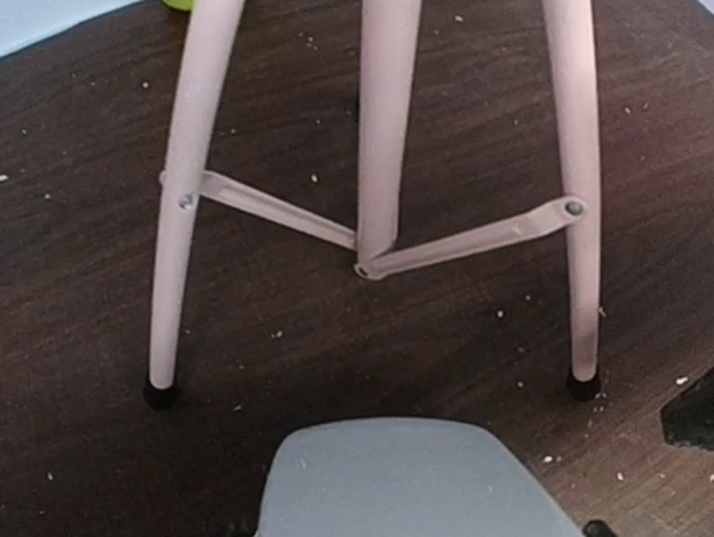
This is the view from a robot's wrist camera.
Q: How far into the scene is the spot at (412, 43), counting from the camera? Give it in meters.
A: The camera is separated from the spot at (412, 43) by 0.173 m.
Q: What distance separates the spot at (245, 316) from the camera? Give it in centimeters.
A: The estimated depth of the spot at (245, 316) from the camera is 32.1 cm.
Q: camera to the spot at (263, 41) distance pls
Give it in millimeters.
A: The spot at (263, 41) lies at roughly 444 mm from the camera.
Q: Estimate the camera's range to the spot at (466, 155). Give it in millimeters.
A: The range from the camera to the spot at (466, 155) is 381 mm.
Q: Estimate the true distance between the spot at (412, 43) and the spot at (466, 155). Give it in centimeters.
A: The actual distance between the spot at (412, 43) and the spot at (466, 155) is close to 21.6 cm.
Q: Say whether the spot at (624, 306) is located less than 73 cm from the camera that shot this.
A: yes
